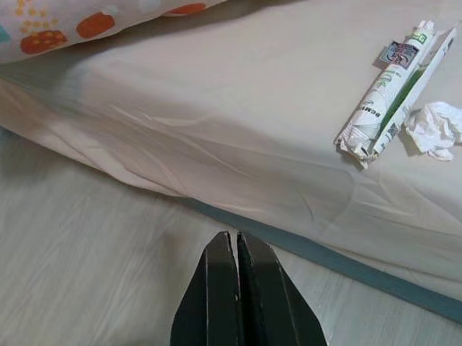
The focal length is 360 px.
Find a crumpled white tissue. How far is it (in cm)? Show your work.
Pixel: (441, 127)
Endpoints: (433, 157), (448, 103)
Span in pixels = sqrt((448 - 433)^2 + (157 - 103)^2) = 56 px
True span ≈ 4.2 cm
Distance = focal length * true span / span in pixels = 360 * 4.2 / 56 = 27.0 cm
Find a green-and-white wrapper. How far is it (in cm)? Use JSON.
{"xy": [395, 88], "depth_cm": 27.8}
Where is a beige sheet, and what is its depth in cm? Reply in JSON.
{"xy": [211, 85], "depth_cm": 30.9}
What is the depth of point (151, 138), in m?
0.386
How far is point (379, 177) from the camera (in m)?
0.280
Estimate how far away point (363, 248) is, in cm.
37.1
